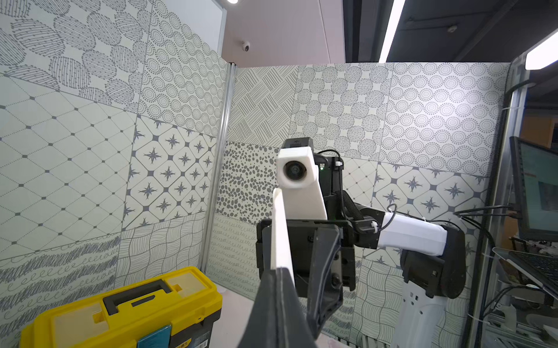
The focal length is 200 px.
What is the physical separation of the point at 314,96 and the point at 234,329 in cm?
85.1

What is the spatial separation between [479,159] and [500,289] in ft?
1.215

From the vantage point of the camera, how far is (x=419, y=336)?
379 mm

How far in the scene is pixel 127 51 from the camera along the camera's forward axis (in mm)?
545

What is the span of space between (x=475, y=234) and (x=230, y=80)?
1096 mm

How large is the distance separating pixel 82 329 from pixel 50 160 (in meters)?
0.338

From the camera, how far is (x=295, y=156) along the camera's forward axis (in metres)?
0.170

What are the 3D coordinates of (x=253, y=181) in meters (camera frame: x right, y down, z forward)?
(-0.099, 0.053, 0.909)

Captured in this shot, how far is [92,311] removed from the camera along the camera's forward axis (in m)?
0.412

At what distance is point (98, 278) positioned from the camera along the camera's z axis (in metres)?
0.556

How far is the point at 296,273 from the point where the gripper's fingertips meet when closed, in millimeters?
119

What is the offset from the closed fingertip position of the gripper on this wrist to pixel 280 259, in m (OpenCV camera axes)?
(0.002, -0.008, 0.003)

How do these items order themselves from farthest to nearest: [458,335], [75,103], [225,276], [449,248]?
1. [225,276]
2. [458,335]
3. [75,103]
4. [449,248]

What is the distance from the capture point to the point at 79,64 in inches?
17.94

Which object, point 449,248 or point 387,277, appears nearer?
point 449,248

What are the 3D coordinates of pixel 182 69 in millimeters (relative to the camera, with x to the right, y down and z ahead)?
(-343, -345, 721)

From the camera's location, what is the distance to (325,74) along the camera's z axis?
31.43 inches

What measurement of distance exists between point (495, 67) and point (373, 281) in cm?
77.1

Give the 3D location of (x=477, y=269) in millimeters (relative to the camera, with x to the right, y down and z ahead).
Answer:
(627, 290, 604)

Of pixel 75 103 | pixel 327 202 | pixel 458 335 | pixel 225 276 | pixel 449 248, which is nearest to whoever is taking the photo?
pixel 327 202

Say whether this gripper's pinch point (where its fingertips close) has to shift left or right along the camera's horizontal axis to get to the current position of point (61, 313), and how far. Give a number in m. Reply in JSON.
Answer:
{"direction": "left", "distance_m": 0.430}

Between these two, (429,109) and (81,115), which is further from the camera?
(429,109)

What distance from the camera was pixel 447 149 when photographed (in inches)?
25.74

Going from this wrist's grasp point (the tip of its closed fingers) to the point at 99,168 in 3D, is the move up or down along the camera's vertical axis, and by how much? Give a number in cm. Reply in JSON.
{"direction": "up", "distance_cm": 5.3}

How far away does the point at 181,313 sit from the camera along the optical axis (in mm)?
468

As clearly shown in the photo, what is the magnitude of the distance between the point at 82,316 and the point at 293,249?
501 millimetres
